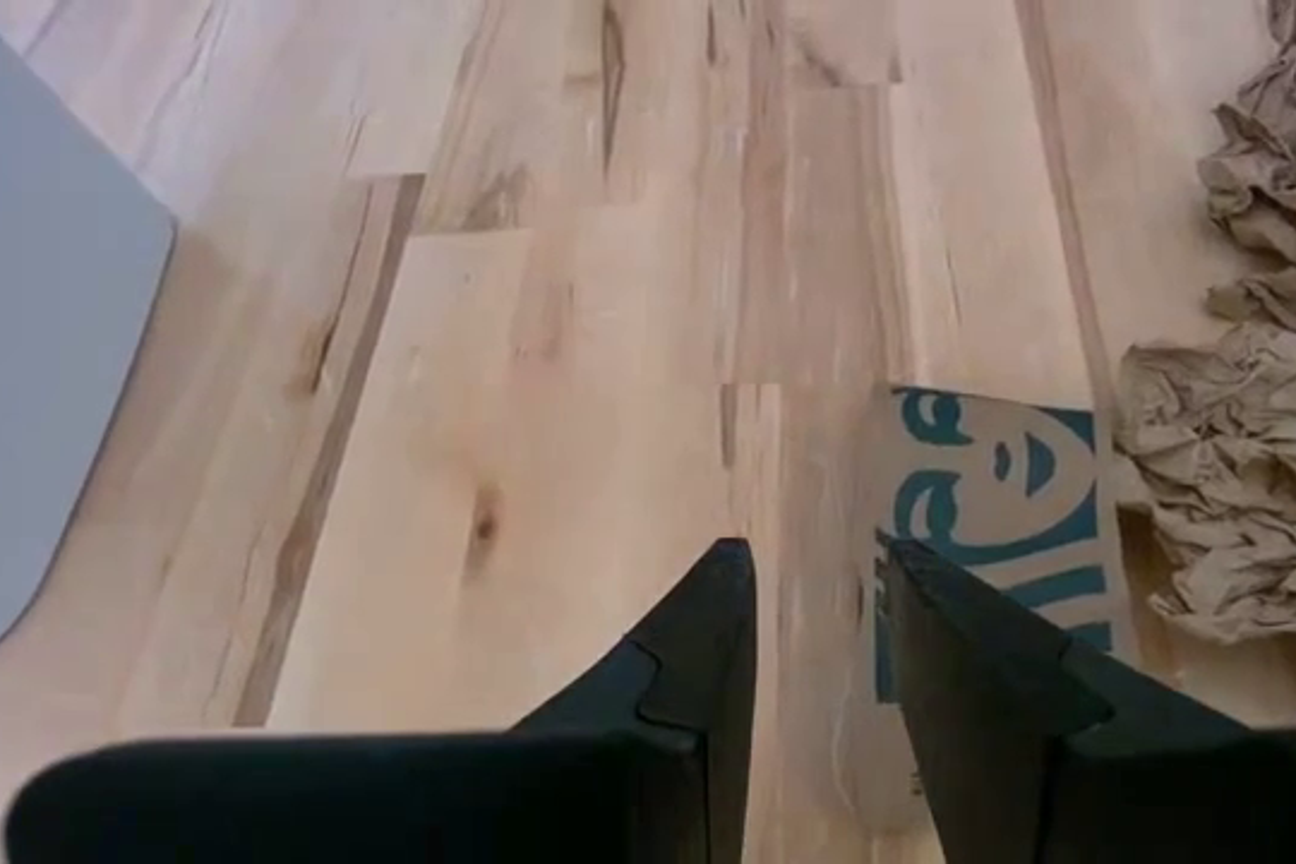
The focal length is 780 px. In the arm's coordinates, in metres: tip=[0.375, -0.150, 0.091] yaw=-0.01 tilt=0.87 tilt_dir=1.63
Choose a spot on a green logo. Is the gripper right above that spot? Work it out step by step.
Green logo: pixel (992, 514)
Spot straight below the gripper: (830, 706)
Offset right in the image ≈ 0.040 m
Offset up in the image ≈ 0.038 m
Image right, in the arm's axes = (cos(yaw), sin(yaw)) = (cos(-0.01), sin(-0.01)) = (1.000, -0.010)
Image up, in the arm's axes = (-sin(yaw), cos(yaw)) = (0.010, 1.000)
Move = offset right · image right + offset up · image up = 0.040 · (1.000, -0.010) + 0.038 · (0.010, 1.000) = (0.040, 0.038) m
Target = tip + move = (0.375, -0.150) + (0.040, 0.038) = (0.415, -0.112) m
Distance to move = √(0.040² + 0.038²) = 0.055 m
Lined up (within 0.02 m)? 0.055 ≥ 0.02, so no
